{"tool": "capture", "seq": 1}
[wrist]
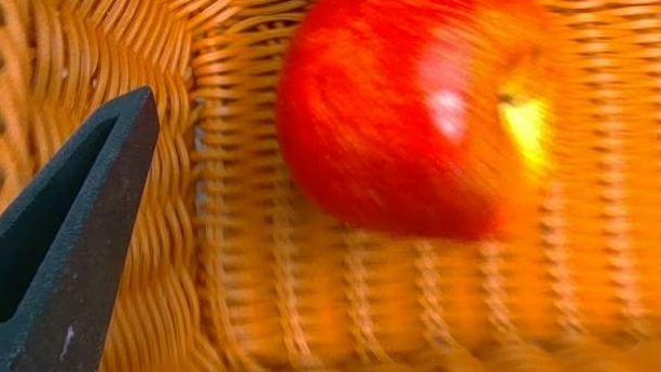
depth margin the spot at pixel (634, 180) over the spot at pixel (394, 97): 3.1 inches
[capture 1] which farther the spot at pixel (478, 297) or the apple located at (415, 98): the spot at pixel (478, 297)
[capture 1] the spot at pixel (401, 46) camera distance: 6.5 inches
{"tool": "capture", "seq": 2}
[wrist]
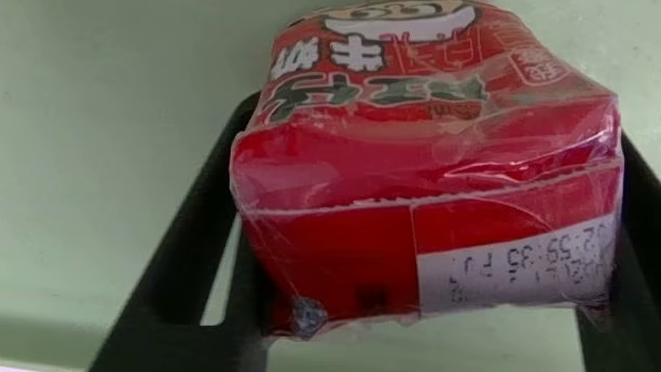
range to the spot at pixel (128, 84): 6.7 inches
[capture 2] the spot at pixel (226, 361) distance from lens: 3.3 inches
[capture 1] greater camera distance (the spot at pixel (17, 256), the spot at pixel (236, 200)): the spot at pixel (236, 200)
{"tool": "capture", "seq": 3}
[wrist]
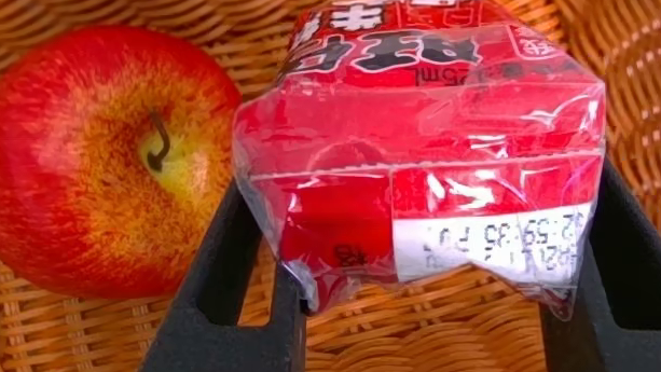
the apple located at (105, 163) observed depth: 7.1 inches
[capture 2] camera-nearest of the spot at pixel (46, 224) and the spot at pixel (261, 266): the spot at pixel (261, 266)
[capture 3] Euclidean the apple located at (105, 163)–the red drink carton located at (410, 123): 4.7 inches
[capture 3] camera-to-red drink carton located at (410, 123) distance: 3.2 inches
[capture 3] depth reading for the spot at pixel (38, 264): 7.3 inches
